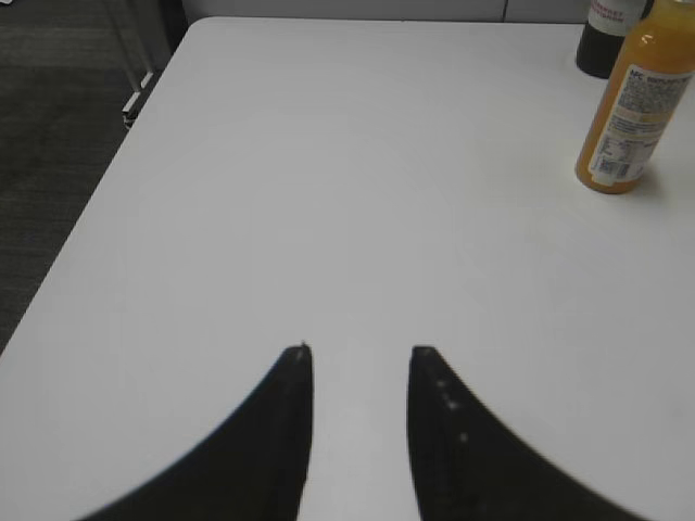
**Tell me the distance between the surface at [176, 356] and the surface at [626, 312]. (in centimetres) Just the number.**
33.4

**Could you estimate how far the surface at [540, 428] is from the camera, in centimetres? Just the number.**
34.5

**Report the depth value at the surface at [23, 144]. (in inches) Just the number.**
65.0

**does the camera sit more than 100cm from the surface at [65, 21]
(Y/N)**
Y

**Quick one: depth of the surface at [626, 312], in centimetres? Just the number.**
39.6

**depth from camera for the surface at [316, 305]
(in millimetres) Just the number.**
419

